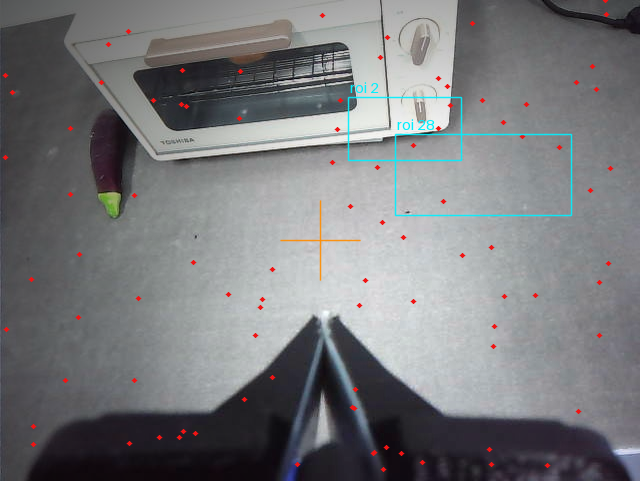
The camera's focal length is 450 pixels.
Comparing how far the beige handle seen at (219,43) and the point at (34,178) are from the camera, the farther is the point at (34,178).
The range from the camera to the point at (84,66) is 43.4 cm.
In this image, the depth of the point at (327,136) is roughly 52.7 cm.
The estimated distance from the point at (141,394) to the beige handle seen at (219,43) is 33.8 cm.
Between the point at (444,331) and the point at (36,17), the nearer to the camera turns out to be the point at (444,331).
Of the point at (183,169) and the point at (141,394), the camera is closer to the point at (141,394).
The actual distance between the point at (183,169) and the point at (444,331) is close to 37.7 cm.
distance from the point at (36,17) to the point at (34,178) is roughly 38.6 cm
